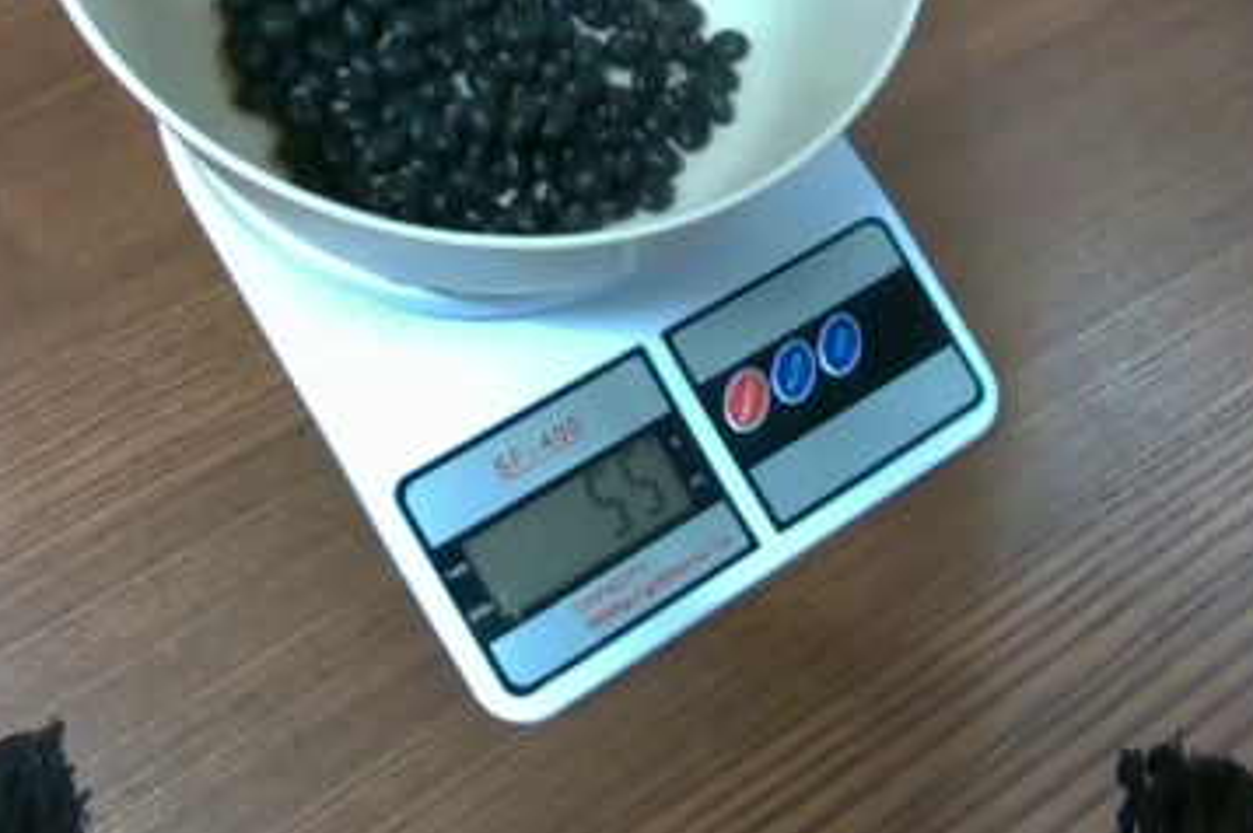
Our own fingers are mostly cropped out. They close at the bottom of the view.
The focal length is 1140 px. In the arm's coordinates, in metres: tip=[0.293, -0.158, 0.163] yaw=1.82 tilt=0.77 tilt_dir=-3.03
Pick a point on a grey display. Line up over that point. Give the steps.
Grey display: pixel (589, 516)
Spot straight below the gripper: (527, 774)
Offset right in the picture: about 0.011 m
Offset up in the picture: about 0.057 m
Picture right, in the arm's axes = (cos(yaw), sin(yaw)) = (cos(1.82), sin(1.82)) = (-0.247, 0.969)
Picture up, in the arm's axes = (-sin(yaw), cos(yaw)) = (-0.969, -0.247)
Move = offset right * picture right + offset up * picture up = 0.011 * (-0.247, 0.969) + 0.057 * (-0.969, -0.247) = (-0.058, -0.003) m
Goal = tip + move = (0.293, -0.158) + (-0.058, -0.003) = (0.235, -0.161) m
Distance to move = sqrt((-0.058)^2 + (-0.003)^2) = 0.058 m
Lined up before moving (within 0.02 m)? 0.058 >= 0.02, so no
